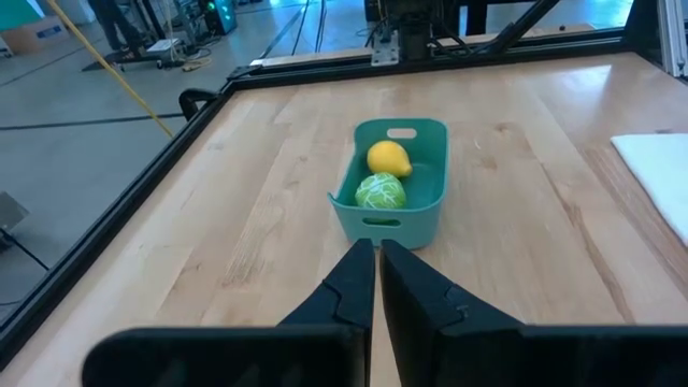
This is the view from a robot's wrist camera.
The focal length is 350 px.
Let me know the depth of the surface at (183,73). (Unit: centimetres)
Approx. 351.0 centimetres

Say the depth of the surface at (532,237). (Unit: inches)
Approx. 12.4 inches

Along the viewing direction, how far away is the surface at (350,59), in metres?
Approx. 0.694 metres

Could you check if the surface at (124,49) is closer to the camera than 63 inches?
No

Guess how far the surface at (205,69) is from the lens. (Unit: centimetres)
Approx. 348.5 centimetres

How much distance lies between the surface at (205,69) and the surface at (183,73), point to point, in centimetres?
Approx. 24.4 centimetres

